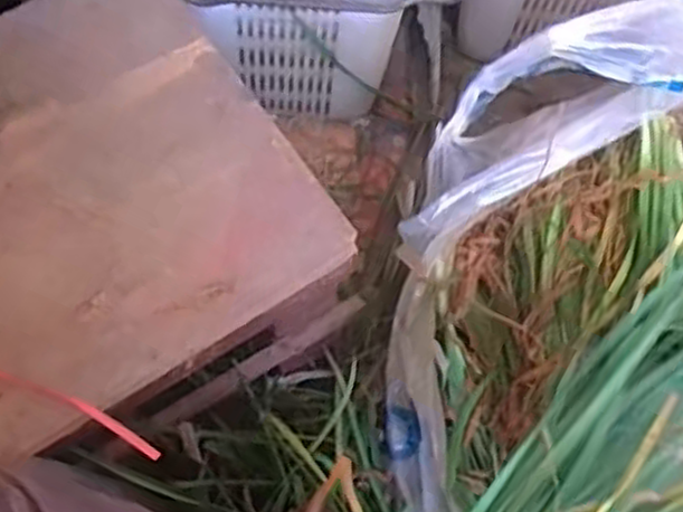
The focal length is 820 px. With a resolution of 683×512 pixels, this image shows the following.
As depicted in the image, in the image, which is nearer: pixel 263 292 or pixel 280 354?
pixel 263 292

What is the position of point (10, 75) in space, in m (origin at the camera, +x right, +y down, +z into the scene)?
(-0.246, -0.133, 0.619)

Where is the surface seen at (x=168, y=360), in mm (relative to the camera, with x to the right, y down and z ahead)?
(-118, 71, 547)

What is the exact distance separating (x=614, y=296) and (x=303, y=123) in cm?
50.0

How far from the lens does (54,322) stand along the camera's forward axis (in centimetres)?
54.9

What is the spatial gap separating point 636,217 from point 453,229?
13.9 cm

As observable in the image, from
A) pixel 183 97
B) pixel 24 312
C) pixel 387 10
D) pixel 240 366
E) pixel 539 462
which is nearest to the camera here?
pixel 539 462

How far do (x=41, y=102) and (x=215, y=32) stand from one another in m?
0.279

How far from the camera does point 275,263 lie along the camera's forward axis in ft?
1.919

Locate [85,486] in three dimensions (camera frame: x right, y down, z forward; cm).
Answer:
(-15.8, 14.2, 48.9)

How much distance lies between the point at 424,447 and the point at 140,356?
0.761 ft

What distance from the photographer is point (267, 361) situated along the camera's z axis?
716mm

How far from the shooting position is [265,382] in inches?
31.23

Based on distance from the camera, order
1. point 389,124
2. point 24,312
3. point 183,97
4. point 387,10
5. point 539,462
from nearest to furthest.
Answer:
point 539,462 < point 24,312 < point 183,97 < point 387,10 < point 389,124

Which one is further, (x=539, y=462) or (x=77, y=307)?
(x=77, y=307)

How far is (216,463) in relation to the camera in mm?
783

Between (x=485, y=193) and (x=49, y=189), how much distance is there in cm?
33.3

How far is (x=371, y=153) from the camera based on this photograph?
995mm

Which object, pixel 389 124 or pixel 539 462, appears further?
pixel 389 124

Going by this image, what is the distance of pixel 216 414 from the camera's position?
83.3cm

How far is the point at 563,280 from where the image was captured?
64.5 cm

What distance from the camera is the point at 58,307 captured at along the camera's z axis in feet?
1.820

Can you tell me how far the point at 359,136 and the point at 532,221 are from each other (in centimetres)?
37.6
